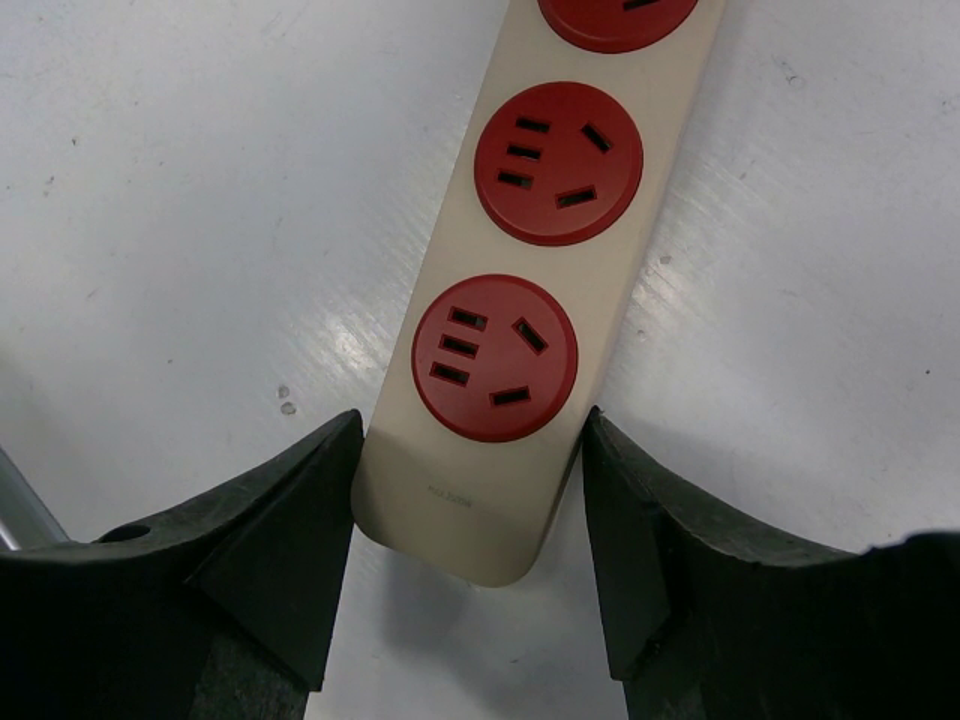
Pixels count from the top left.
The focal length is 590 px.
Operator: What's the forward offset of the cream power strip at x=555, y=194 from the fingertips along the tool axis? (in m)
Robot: 0.025 m forward.
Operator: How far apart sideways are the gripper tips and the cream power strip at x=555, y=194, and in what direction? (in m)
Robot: For the cream power strip at x=555, y=194: 0.019 m right.
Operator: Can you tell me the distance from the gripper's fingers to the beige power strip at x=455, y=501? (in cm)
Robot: Around 2.6 cm to the beige power strip at x=455, y=501.
